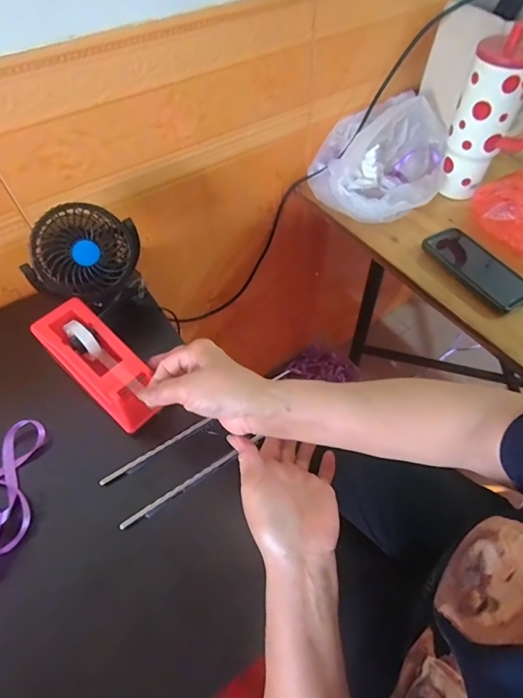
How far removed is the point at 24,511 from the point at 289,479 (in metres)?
0.254

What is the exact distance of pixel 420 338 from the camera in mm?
1377

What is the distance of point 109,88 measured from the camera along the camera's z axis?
46.2cm

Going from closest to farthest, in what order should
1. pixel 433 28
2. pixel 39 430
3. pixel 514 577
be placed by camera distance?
pixel 514 577 < pixel 39 430 < pixel 433 28

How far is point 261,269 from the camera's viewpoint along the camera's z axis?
3.164ft

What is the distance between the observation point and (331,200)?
0.674 meters

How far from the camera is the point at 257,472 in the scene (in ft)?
1.162

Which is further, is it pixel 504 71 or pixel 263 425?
pixel 504 71

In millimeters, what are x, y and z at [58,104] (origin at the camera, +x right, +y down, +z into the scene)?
(-220, -267, 448)

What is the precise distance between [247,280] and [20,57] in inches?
19.57

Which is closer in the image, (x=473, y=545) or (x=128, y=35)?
(x=473, y=545)

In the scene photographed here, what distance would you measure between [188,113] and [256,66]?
120mm

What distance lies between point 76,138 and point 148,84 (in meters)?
0.106

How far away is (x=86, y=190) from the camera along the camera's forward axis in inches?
20.78

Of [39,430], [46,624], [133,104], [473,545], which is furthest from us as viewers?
[133,104]

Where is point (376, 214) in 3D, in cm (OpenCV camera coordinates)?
(18.5, -21.7, 63.4)

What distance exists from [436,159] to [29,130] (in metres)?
0.629

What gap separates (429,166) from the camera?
0.709 m

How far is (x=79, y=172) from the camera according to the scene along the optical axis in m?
0.507

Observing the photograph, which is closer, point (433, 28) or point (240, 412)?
point (240, 412)

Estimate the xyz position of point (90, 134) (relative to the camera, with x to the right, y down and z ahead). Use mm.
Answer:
(-200, -253, 483)

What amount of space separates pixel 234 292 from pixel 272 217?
0.553 feet

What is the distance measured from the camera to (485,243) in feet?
2.033
